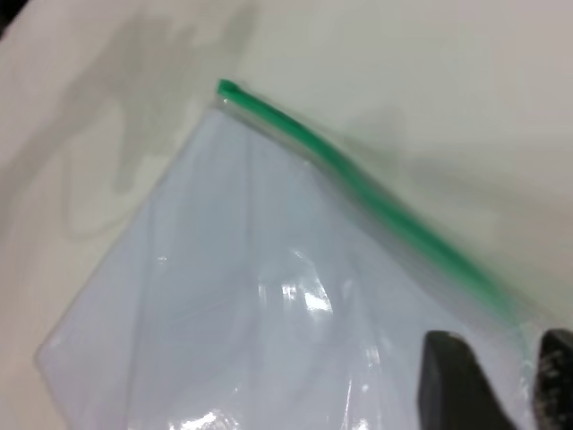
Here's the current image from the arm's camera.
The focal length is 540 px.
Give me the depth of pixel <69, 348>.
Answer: Around 14.8 inches
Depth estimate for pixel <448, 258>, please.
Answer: Around 9.4 inches
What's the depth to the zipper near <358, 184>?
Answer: Around 11.0 inches
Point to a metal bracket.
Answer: Metal bracket not found
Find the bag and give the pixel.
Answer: <234, 287>
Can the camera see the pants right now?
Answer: No
